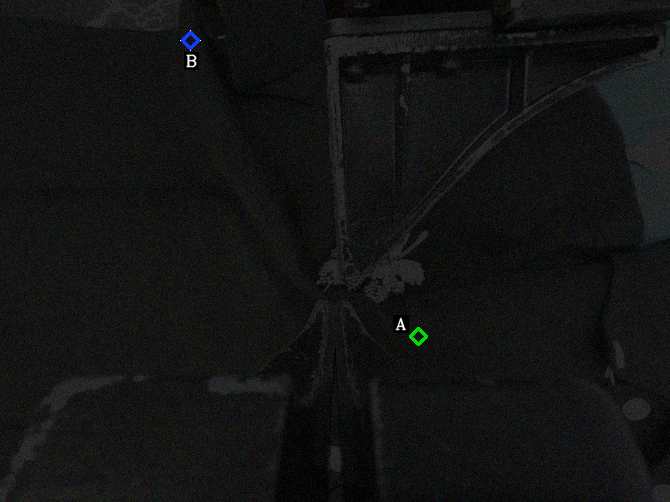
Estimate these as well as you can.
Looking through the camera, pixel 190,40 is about 8.1 inches away.
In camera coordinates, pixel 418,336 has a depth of 7.8 inches.
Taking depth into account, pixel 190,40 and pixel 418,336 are 7.4 inches apart.
